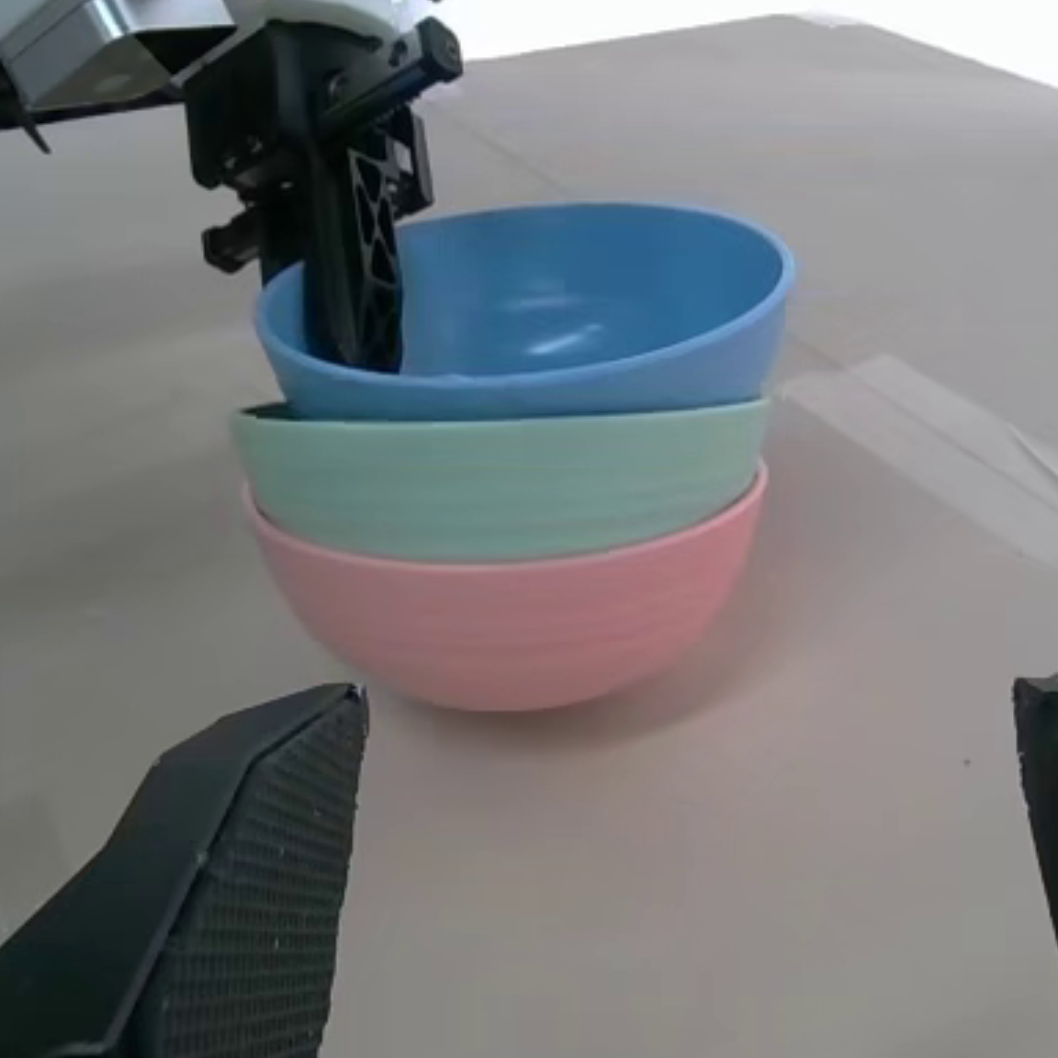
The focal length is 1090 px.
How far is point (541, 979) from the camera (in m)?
0.236
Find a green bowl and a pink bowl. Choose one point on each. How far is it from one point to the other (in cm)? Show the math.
Green bowl: pixel (500, 480), depth ≈ 22.2 cm
Pink bowl: pixel (511, 621), depth ≈ 23.8 cm
Offset across the image ≈ 2.9 cm
Depth offset = 23.8 - 22.2 = 1.6 cm
Straight-line distance = √(offset across the image² + depth offset²) = √(2.9² + 1.6²) = 3.3 cm
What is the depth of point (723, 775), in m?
0.279
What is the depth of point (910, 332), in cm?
47.4
